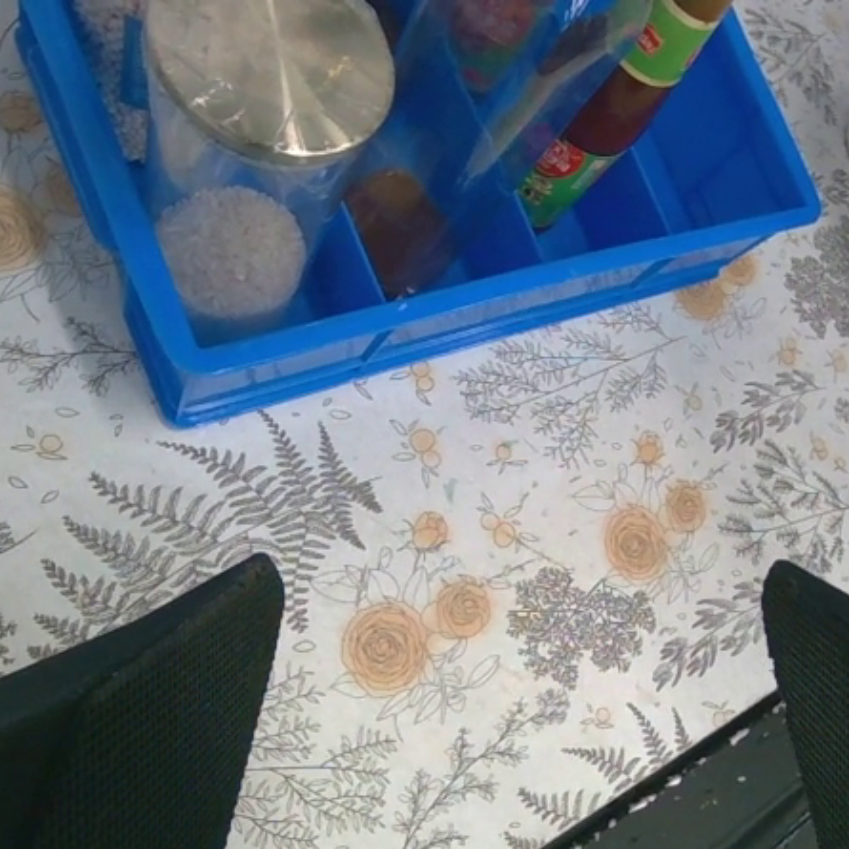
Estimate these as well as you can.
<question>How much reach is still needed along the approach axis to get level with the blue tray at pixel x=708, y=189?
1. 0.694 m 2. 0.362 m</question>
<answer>2</answer>
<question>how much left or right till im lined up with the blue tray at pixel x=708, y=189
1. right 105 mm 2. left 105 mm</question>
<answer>1</answer>
